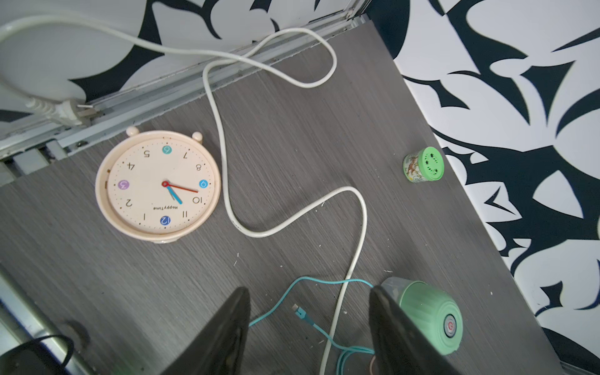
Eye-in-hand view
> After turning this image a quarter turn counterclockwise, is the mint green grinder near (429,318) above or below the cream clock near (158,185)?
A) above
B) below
A)
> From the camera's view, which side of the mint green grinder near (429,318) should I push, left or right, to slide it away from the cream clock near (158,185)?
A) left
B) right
A)
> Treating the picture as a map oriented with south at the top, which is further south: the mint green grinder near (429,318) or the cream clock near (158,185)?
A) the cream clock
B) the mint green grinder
A)
